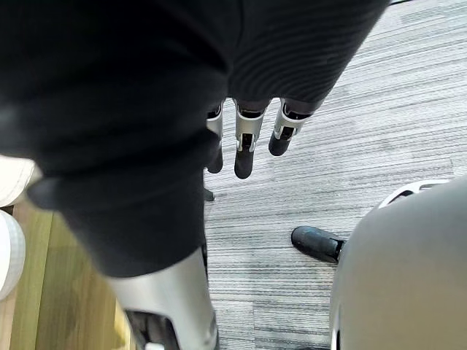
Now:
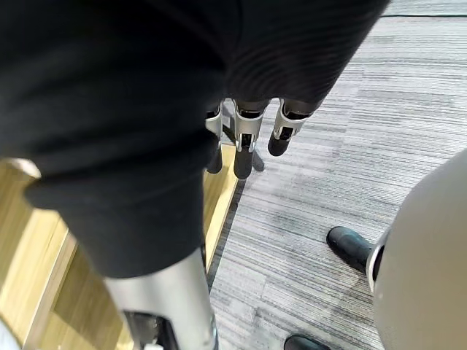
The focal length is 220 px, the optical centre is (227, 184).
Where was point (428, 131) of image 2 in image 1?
[338, 119]
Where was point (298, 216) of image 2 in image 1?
[260, 231]
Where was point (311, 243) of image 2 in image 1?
[280, 252]
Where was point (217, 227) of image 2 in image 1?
hidden
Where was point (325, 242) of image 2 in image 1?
[292, 246]
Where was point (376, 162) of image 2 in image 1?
[307, 158]
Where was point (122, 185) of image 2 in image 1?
on the gripper
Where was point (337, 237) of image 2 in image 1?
[300, 237]
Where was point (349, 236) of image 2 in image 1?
[309, 233]
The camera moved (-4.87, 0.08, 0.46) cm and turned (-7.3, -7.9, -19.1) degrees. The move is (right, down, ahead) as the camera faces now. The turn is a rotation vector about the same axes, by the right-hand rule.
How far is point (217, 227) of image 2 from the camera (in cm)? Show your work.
Match in image 1: hidden, so can't triangulate
Estimated depth ≈ 53.5 cm
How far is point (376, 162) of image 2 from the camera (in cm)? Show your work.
Match in image 1: (307, 158)
Lens distortion: small
Corrected for the turn = (307, 158) rotated by (7.3, 7.9, 19.1) degrees = (354, 162)
Disparity in x = 354 - 376 = -22 px
Pixels from centre = 354 - 227 = 127 px
Depth = (focal length × move right - pixels from centre × move ahead) / disparity = (220 × (-4.87) - 127 × 0.46) / (-22) = (-1071.4 - 58.42) / (-22) = -1129.82 / (-22) = 51.4 cm
